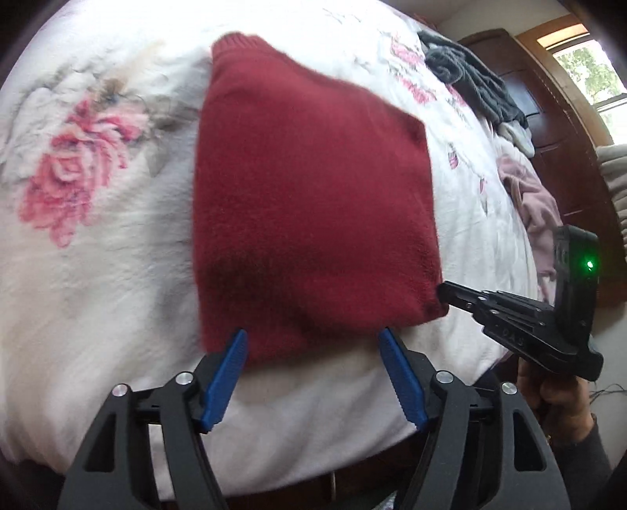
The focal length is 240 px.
Determine whether pixel (133, 292) is positioned farther from the camera than pixel (301, 85).
1) No
2) Yes
1)
Work out how far pixel (186, 170) is from the camera's viewpoint.
1) 13.9 centimetres
2) 22.1 centimetres
1)
Tell me how much more distant pixel (330, 177) is than pixel (146, 253).
1) 1.5 centimetres
2) 0.8 centimetres
3) 2.9 centimetres
3)
